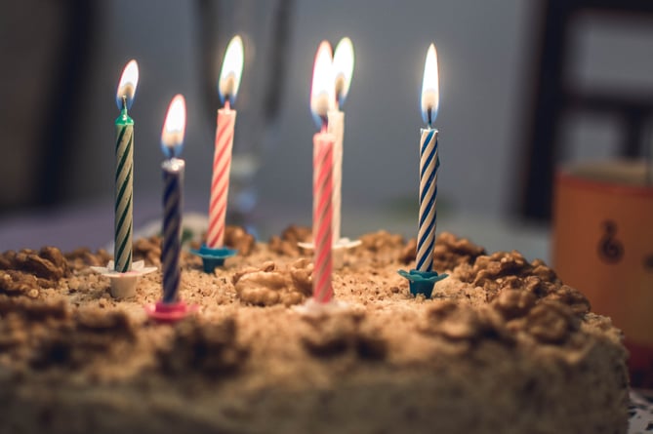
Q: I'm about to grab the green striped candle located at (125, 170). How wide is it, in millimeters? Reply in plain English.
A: Width-wise, the green striped candle located at (125, 170) comes in at 6 mm.
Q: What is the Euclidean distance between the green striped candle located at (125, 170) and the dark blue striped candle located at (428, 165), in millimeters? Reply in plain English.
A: The segment joining the green striped candle located at (125, 170) and the dark blue striped candle located at (428, 165) has a length of 99 mm.
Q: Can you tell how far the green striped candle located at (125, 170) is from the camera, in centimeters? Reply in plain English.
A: The distance between the lens and the green striped candle located at (125, 170) is 43.3 cm.
